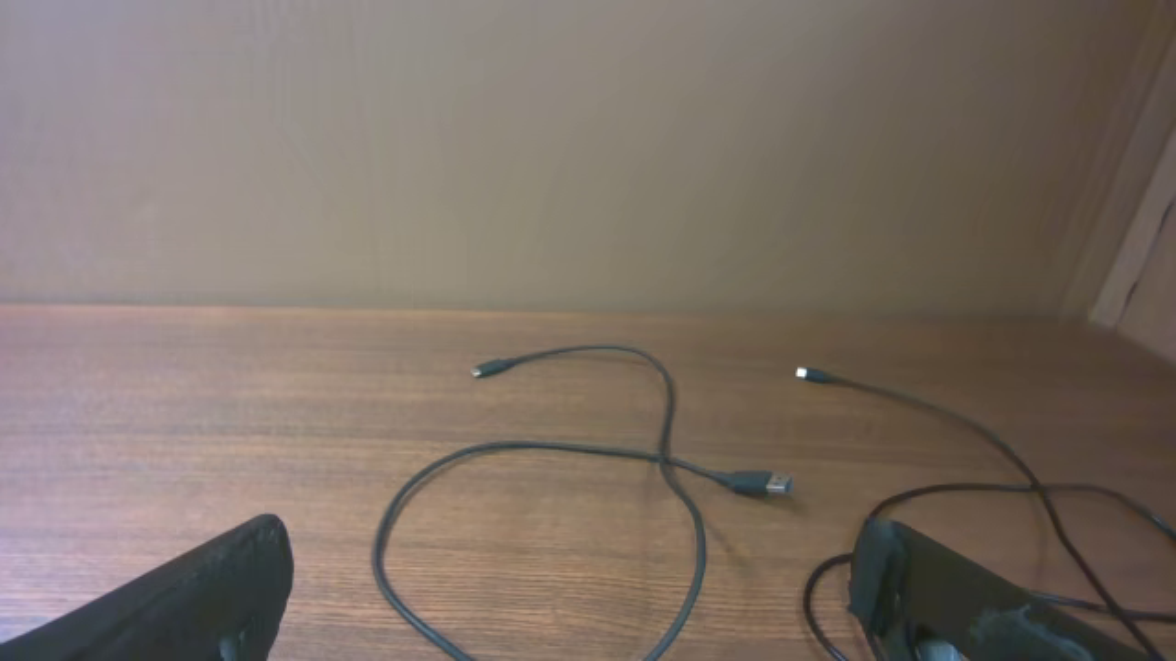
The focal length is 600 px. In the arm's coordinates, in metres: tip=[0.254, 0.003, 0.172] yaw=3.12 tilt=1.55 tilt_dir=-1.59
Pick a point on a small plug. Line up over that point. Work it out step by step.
Small plug: pixel (754, 483)
Spot straight below the gripper: below the image
Gap right in the image ~ 0.109 m
Gap up in the image ~ 0.229 m
Image right, in the arm's axes = (cos(yaw), sin(yaw)) = (cos(3.12), sin(3.12)) = (-1.000, 0.022)
Image up, in the arm's axes = (-sin(yaw), cos(yaw)) = (-0.022, -1.000)
Move = gap right * image right + gap up * image up = 0.109 * (-1.000, 0.022) + 0.229 * (-0.022, -1.000) = (-0.114, -0.227) m
Target = tip + move = (0.254, 0.003) + (-0.114, -0.227) = (0.140, -0.224) m
Length of the move = sqrt((-0.114)**2 + (-0.227)**2) = 0.254 m
Already lined up (within 0.02 m)? 0.254 >= 0.02, so no
